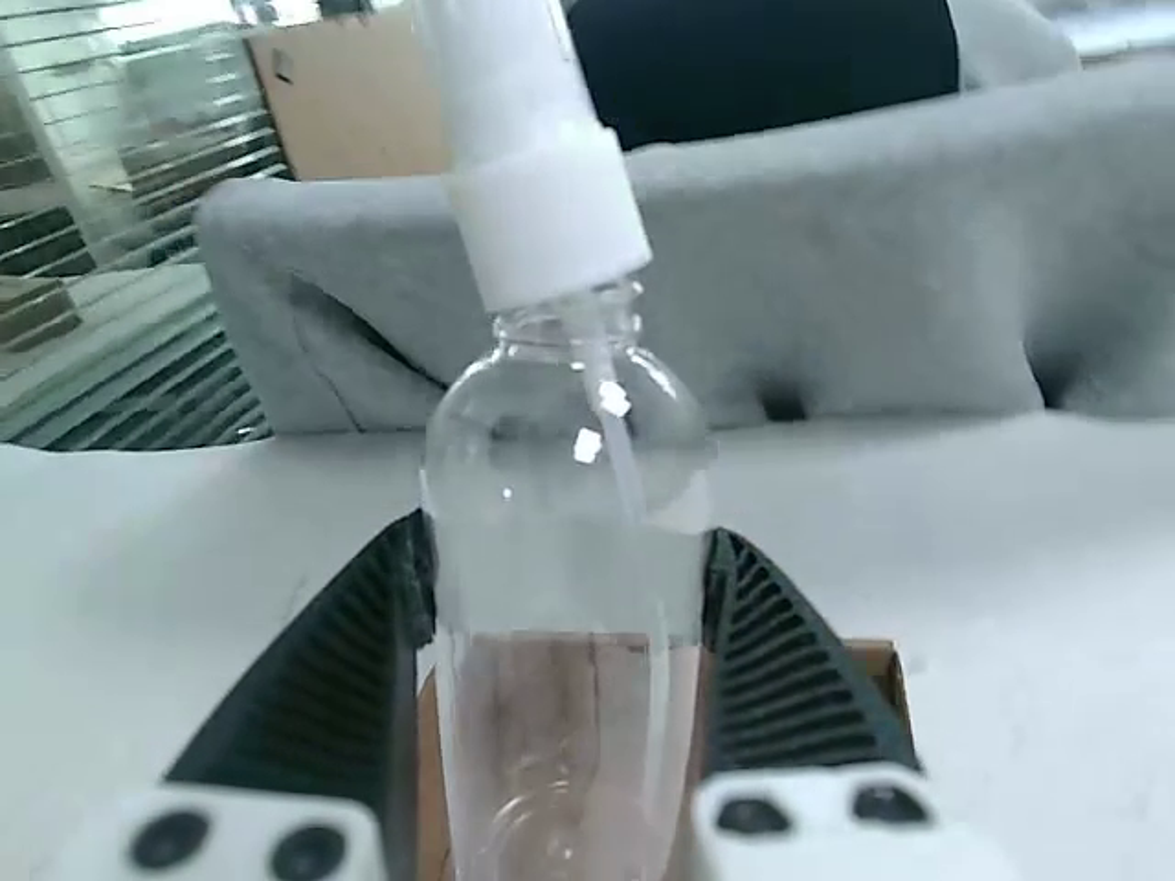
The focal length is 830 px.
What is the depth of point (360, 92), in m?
1.03
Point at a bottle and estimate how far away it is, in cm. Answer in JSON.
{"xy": [570, 450], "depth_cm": 11.7}
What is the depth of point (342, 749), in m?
0.09
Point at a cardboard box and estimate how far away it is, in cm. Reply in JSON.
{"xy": [393, 127], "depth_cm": 107.1}
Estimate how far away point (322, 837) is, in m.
0.07
